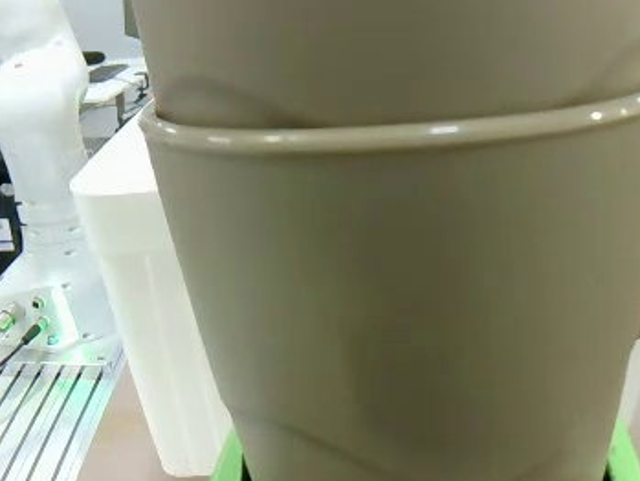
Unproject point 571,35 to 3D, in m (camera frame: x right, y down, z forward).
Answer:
(0.024, -0.020, 0.059)

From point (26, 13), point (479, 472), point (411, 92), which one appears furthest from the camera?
point (26, 13)

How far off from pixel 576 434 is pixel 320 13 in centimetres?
6.4

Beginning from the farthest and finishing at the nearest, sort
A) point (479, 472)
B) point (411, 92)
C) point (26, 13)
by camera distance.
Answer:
point (26, 13), point (479, 472), point (411, 92)

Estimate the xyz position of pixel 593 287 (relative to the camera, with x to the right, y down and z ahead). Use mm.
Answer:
(31, 5, 71)

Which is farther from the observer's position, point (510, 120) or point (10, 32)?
point (10, 32)

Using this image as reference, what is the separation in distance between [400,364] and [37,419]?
0.78 m

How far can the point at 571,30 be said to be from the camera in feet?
0.19

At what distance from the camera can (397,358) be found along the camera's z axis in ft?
0.24

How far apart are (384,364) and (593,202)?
0.03 m

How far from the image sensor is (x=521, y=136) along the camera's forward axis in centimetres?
6.0

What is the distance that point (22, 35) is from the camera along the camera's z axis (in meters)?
0.73

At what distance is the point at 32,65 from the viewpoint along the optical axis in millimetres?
731

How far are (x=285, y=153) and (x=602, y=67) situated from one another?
1.31 inches

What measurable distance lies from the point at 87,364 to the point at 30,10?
18.09 inches

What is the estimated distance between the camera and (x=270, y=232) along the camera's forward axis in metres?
0.07

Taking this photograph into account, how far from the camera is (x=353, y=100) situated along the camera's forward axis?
0.06m

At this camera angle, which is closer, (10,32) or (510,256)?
(510,256)

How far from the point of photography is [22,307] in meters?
0.85

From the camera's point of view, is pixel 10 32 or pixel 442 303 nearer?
pixel 442 303

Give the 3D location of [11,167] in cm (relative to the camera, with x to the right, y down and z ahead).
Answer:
(-39.8, -9.3, 78.8)

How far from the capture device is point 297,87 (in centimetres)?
6.2
